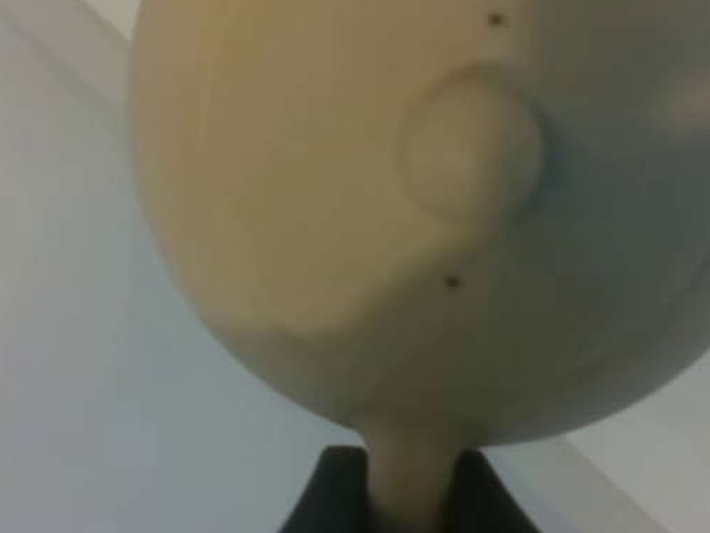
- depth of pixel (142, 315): 34.5 centimetres.
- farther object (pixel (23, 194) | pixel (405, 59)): Pixel (23, 194).
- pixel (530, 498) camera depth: 35.8 centimetres.
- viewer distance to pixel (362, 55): 10.0 centimetres.
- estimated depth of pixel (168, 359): 34.3 centimetres.
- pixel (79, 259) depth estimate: 34.3 centimetres.
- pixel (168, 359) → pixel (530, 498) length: 16.1 centimetres.
